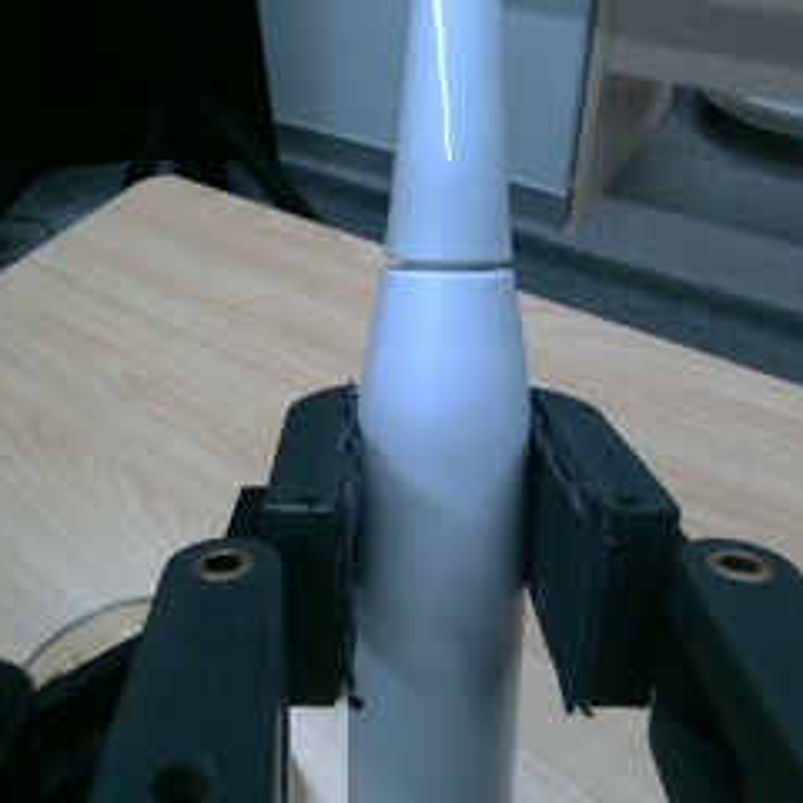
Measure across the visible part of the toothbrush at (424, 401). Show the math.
Real span ≈ 2.1 cm
Edges: (359, 399), (529, 405)
Span in pixels = √((529 - 359)² + (405 - 399)²) = 170 px
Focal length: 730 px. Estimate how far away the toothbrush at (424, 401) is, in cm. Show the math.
Distance = focal length · real span / span in pixels = 730 · 2.1 / 170 = 9.0 cm
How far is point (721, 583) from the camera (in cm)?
6.6
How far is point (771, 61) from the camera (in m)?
1.11
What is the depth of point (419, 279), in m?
0.09
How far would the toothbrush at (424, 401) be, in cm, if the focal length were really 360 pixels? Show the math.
Distance = focal length · real span / span in pixels = 360 · 2.1 / 170 = 4.4 cm
